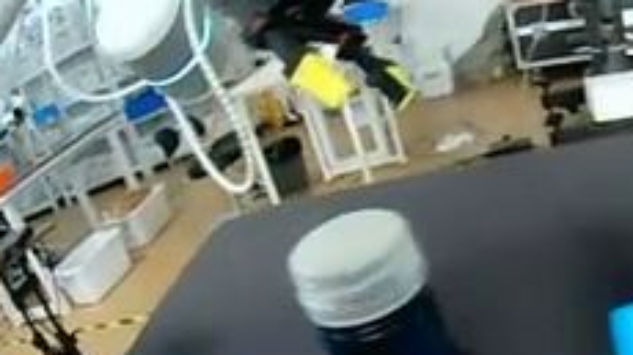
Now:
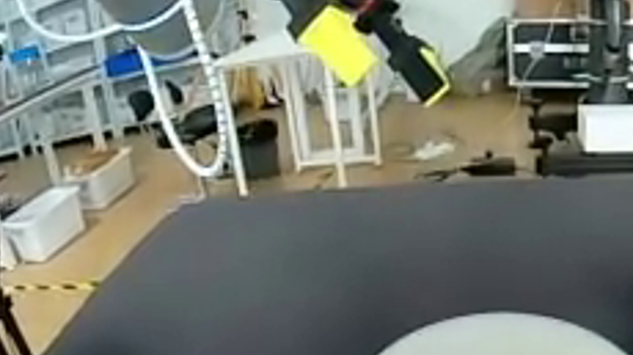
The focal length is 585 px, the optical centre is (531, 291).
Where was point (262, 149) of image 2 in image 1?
[289, 165]
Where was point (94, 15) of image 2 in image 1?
[106, 66]
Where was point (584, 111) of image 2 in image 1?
[590, 83]
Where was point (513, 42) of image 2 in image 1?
[515, 26]
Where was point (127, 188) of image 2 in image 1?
[167, 222]
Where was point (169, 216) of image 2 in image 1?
[211, 234]
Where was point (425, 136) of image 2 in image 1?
[443, 129]
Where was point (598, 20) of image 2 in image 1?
out of view
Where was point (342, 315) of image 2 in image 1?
hidden
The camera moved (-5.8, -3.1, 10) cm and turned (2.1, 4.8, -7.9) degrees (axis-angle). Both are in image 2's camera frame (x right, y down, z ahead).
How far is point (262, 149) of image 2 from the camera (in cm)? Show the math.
Match in image 1: (289, 165)
Lens distortion: too large to triangulate
Depth ≈ 254.3 cm
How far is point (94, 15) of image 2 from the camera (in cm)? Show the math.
Match in image 1: (106, 66)
Lens distortion: too large to triangulate
Depth ≈ 312.7 cm
